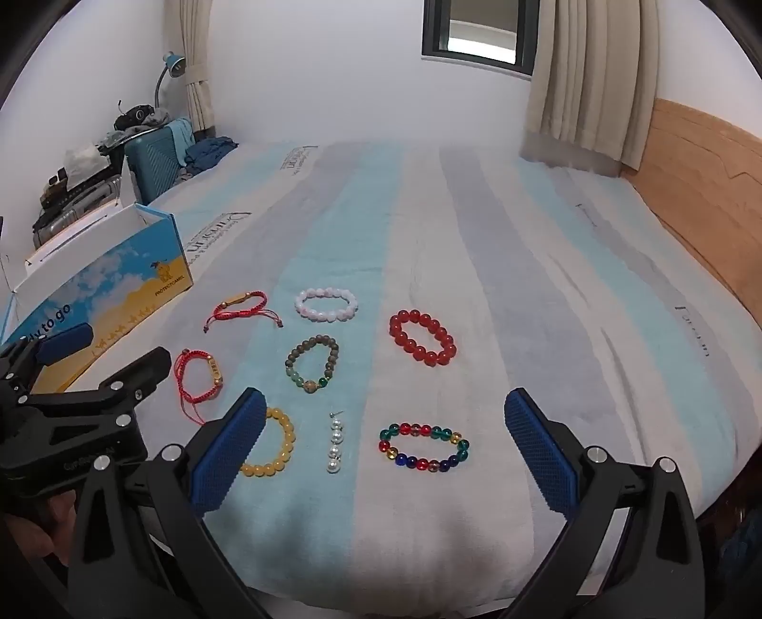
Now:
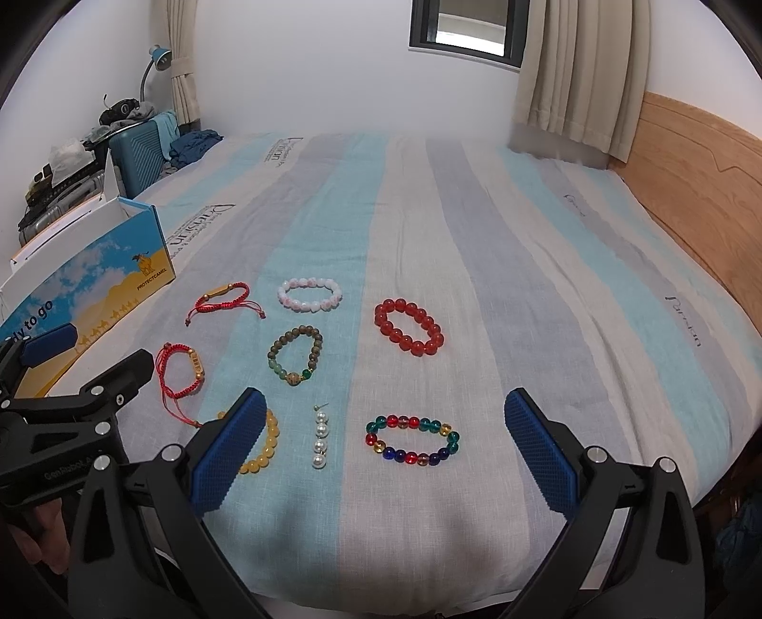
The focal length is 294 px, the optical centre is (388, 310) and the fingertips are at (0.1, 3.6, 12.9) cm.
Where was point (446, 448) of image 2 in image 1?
[456, 455]
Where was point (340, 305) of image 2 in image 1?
[356, 315]
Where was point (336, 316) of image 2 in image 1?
[352, 326]
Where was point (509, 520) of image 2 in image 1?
[515, 526]
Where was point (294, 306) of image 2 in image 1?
[311, 315]
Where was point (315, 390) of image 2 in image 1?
[331, 398]
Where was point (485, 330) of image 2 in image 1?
[496, 342]
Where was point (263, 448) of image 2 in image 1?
[279, 452]
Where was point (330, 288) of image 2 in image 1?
[346, 298]
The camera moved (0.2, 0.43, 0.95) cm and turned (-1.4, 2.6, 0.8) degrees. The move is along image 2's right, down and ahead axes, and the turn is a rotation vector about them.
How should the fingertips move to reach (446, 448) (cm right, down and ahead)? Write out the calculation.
In image 1: (456, 455)
Lens distortion: too large to triangulate
Depth ~ 22.0 cm
Right of the camera ~ 4.7 cm
Down from the camera ~ 11.4 cm
Offset = (right, down, depth) - fingertips = (4.7, 11.4, 22.0) - (0.1, 3.6, 12.9) = (4.6, 7.8, 9.1) cm
Between the fingers? no
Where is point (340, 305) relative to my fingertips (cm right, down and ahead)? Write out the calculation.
In image 1: (356, 315)
Lens distortion: small
Without the rotation = (356, 315) rotated by (1.4, -2.6, -0.8) degrees = (342, 308)
Parallax in y = 308 - 305 = 3 px, too small to triangulate
Depth ~ 33.8 cm
Right of the camera = (x - centre x) * depth / focal length = (340 - 388) * 33.8 / 294 = -5.5 cm
Down from the camera = (y - centre y) * depth / focal length = (305 - 310) * 33.8 / 294 = -0.6 cm
Offset = (right, down, depth) - fingertips = (-5.5, -0.6, 33.8) - (0.1, 3.6, 12.9) = (-5.6, -4.2, 20.9) cm
Between the fingers? no
